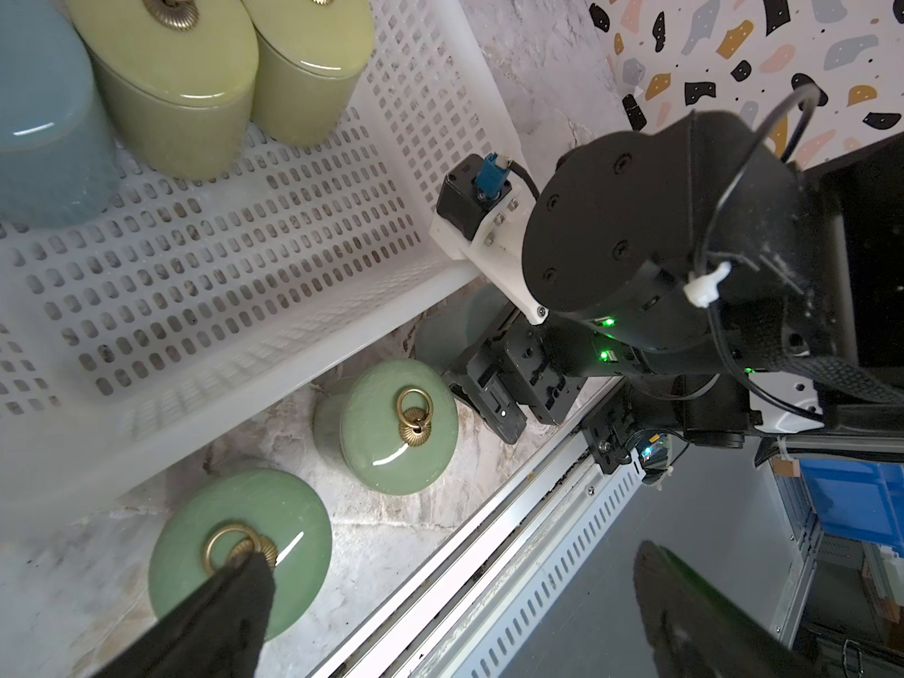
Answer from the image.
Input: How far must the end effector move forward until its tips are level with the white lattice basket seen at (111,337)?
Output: 14.6 cm
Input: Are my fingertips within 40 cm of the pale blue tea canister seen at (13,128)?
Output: Yes
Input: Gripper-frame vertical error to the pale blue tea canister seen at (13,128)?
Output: Up by 9.4 cm
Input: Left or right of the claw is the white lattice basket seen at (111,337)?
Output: Left
